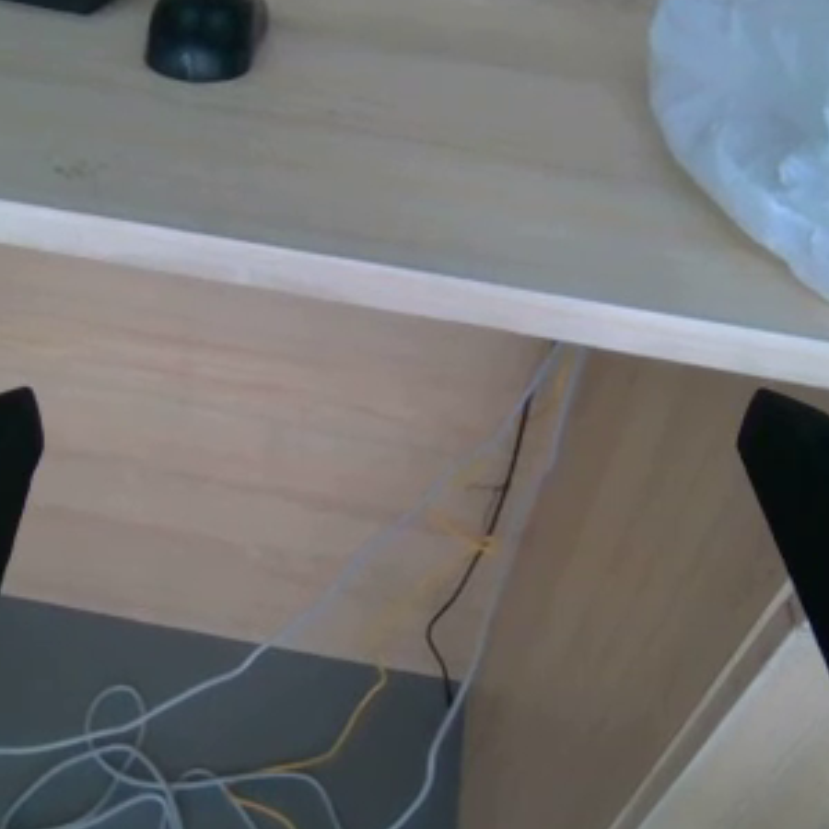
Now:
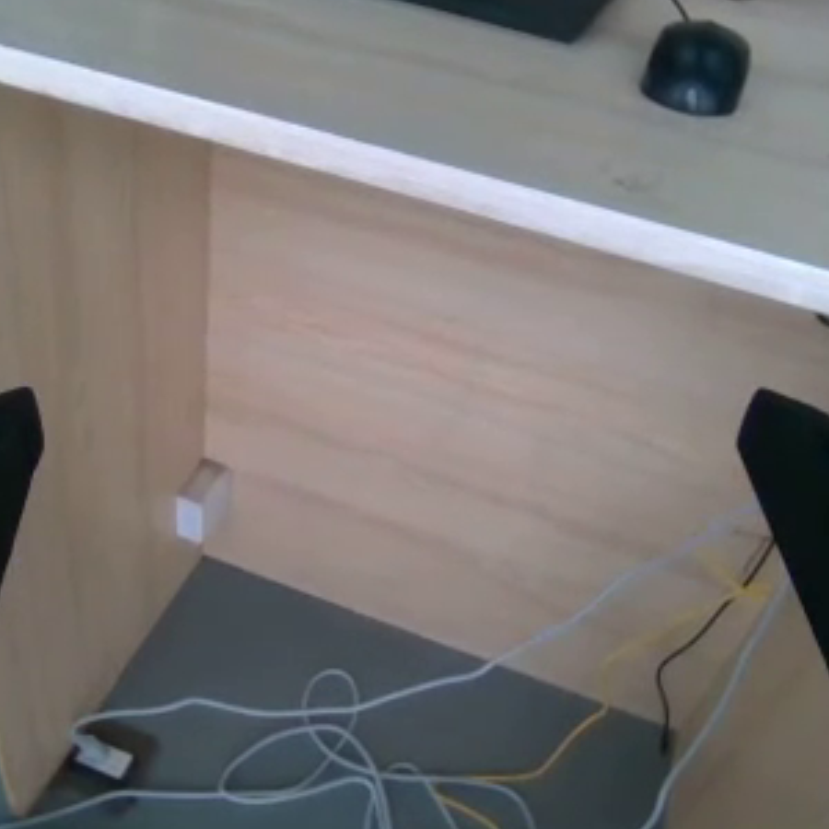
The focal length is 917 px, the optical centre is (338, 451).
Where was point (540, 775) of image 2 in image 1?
[334, 753]
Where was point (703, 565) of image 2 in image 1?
[444, 520]
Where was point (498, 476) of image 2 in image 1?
[236, 465]
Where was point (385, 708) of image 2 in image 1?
[168, 715]
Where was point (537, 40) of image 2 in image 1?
[49, 13]
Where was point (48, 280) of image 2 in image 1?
out of view
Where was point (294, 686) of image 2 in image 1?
[75, 711]
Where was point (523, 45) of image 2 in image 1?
[31, 21]
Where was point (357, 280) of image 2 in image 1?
[43, 283]
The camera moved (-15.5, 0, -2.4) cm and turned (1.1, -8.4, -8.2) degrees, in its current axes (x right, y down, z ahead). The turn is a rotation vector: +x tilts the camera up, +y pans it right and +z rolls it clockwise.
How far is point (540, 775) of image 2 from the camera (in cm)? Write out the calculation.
Match in image 1: (334, 753)
Lens distortion: small
Without the rotation = (334, 753) rotated by (-1.1, 8.4, 8.2) degrees = (424, 781)
Shift in x = 424 - 540 = -116 px
Pixels from centre = 424 - 338 = 86 px
Depth = (focal length × move right - pixels from centre × move ahead) / shift = (917 × (-15.5) - 86 × (-2.4)) / (-116) = (-14213.5 - (-206.4)) / (-116) = -14007.1 / (-116) = 120.8 cm
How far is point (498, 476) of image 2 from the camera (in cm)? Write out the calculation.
Match in image 1: (236, 465)
Lens distortion: small
Without the rotation = (236, 465) rotated by (-1.1, 8.4, 8.2) degrees = (368, 477)
Shift in x = 368 - 498 = -130 px
Pixels from centre = 368 - 338 = 30 px
Depth = (focal length × move right - pixels from centre × move ahead) / shift = (917 × (-15.5) - 30 × (-2.4)) / (-130) = (-14213.5 - (-72)) / (-130) = -14141.5 / (-130) = 108.8 cm
